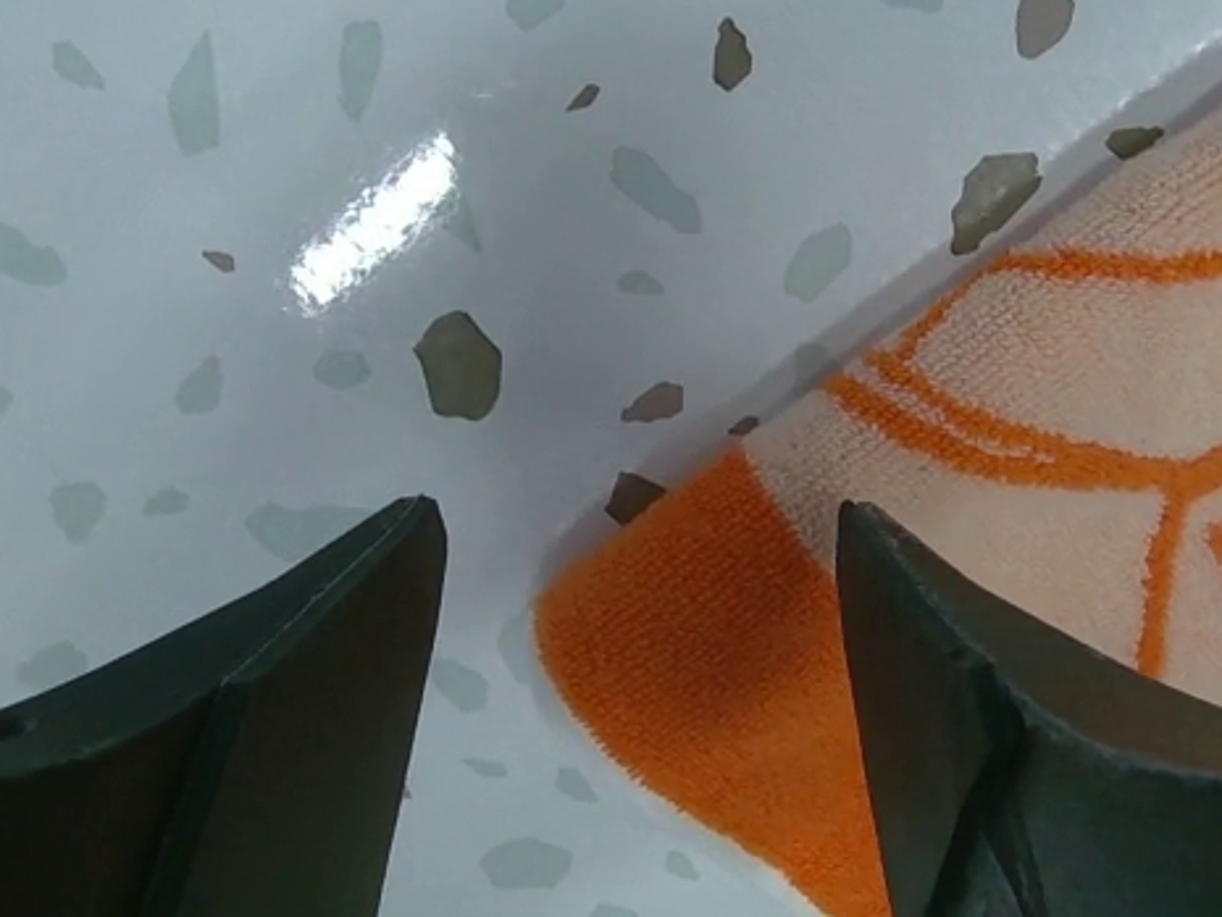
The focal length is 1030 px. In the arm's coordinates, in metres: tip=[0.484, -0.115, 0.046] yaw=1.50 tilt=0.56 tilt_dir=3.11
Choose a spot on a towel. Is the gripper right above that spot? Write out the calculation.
Towel: at (1204, 424)
Going straight down, the gripper lands at: (646, 442)
Error right in the picture ≈ 0.091 m
Error up in the picture ≈ 0.007 m
Picture right, in the arm's axes = (cos(yaw), sin(yaw)) = (cos(1.50), sin(1.50)) = (0.071, 0.997)
Picture up, in the arm's axes = (-sin(yaw), cos(yaw)) = (-0.997, 0.071)
Move = error right · picture right + error up · picture up = 0.091 · (0.071, 0.997) + 0.007 · (-0.997, 0.071) = (-0.001, 0.091) m
New position = tip + move = (0.484, -0.115) + (-0.001, 0.091) = (0.483, -0.024) m
Length of the move = √((-0.001)² + 0.091²) = 0.091 m
Lined up (within 0.02 m)? 0.091 ≥ 0.02, so no
